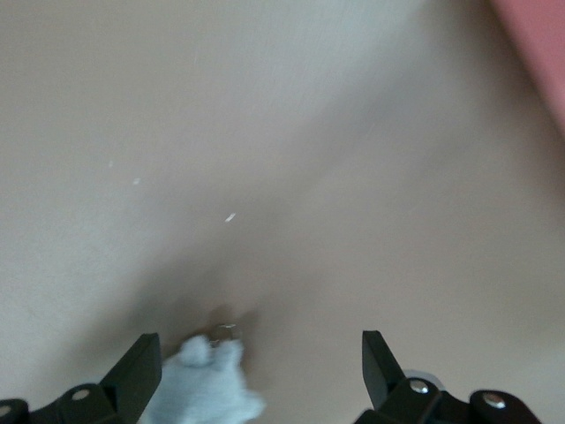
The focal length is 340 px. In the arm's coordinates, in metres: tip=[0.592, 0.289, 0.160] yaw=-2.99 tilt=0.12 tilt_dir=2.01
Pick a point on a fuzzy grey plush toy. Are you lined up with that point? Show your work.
Fuzzy grey plush toy: at (185, 402)
Going straight down, the gripper lands at: (265, 241)
Offset right in the picture: about -0.068 m
Offset up in the picture: about -0.120 m
Picture right, in the arm's axes = (cos(yaw), sin(yaw)) = (cos(-2.99), sin(-2.99)) = (-0.989, -0.151)
Picture up, in the arm's axes = (-sin(yaw), cos(yaw)) = (0.151, -0.989)
Move = offset right * picture right + offset up * picture up = -0.068 * (-0.989, -0.151) + (-0.120) * (0.151, -0.989) = (0.049, 0.129) m
New position = tip + move = (0.592, 0.289) + (0.049, 0.129) = (0.641, 0.418) m
Distance to move = sqrt(0.049^2 + 0.129^2) = 0.138 m
Lined up (within 0.02 m)? 0.138 >= 0.02, so no
